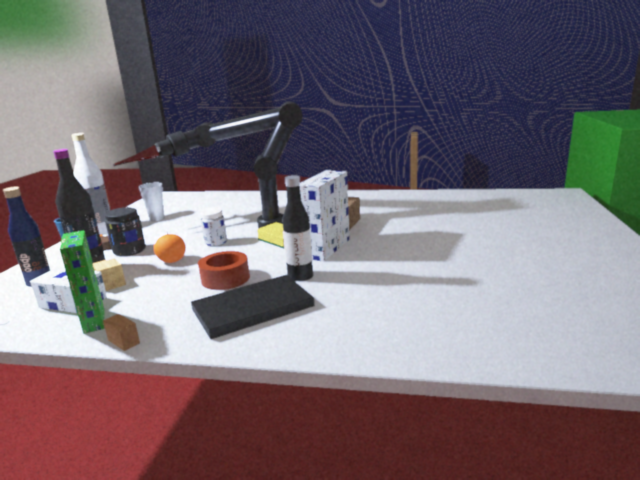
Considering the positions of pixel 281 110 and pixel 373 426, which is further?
pixel 373 426

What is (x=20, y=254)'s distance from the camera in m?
1.071

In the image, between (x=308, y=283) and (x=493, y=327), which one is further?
(x=308, y=283)

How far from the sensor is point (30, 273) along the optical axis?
1088mm

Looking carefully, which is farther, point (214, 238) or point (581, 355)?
point (214, 238)

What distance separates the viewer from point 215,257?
1.090 metres

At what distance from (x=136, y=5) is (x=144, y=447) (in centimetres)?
207.1

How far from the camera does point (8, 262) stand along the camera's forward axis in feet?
10.726

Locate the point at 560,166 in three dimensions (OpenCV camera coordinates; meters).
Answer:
(1.906, -0.583, 3.695)

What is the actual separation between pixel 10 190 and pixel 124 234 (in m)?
0.274

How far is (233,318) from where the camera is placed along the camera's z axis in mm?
865

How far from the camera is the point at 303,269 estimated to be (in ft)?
3.389

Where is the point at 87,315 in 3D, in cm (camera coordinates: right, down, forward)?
(-43.8, 14.2, 87.8)

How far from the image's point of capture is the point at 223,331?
0.849m

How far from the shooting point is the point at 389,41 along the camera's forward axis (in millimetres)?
4124

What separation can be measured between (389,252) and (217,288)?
430 mm

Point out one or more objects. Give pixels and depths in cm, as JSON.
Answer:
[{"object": "bottle", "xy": [25, 238], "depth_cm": 106.1}]

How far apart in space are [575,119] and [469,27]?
230.2cm
